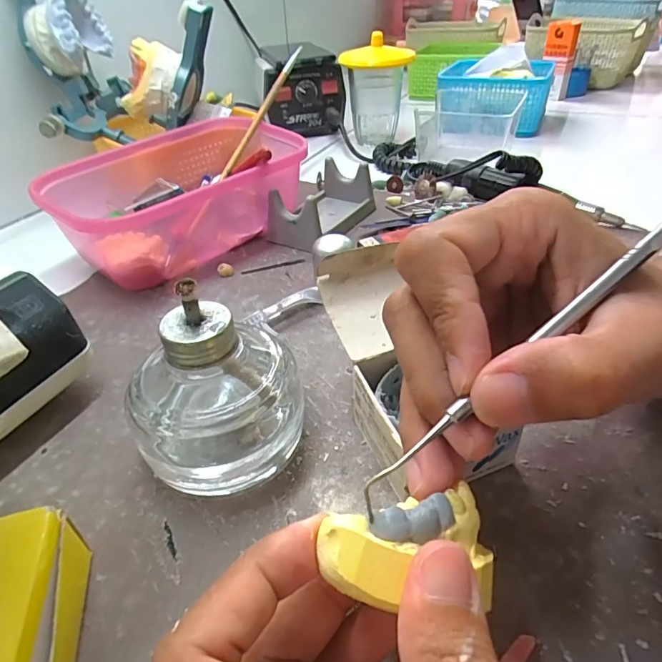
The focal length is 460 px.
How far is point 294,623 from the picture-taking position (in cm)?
11.7

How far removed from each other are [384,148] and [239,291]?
0.291 m

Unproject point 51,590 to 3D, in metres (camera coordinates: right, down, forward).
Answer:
(-0.086, 0.080, 0.142)

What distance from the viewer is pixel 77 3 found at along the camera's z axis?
40.2 centimetres

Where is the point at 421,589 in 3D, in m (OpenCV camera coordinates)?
(0.020, 0.056, 0.101)

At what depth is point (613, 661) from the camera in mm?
144

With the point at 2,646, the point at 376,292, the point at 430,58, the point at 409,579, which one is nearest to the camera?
the point at 409,579

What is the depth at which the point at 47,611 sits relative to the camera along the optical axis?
5.40 inches

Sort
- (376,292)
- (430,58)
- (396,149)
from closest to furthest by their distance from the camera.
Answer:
(376,292) → (396,149) → (430,58)

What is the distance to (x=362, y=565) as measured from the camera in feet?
0.351

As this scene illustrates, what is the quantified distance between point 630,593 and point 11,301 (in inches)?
10.92

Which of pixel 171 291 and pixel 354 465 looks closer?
pixel 354 465

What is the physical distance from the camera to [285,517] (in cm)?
18.8

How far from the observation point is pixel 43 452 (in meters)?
0.221

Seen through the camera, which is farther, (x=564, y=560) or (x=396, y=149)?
(x=396, y=149)

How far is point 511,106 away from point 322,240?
1.258 ft

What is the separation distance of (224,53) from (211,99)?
0.928 feet

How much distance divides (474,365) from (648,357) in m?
0.042

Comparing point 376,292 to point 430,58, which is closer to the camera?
point 376,292

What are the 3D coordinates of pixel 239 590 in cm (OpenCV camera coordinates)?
(-2.0, 5.7, 10.1)

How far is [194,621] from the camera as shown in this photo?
0.314 feet

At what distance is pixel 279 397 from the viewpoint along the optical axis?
198 mm

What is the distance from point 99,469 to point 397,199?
0.318 metres
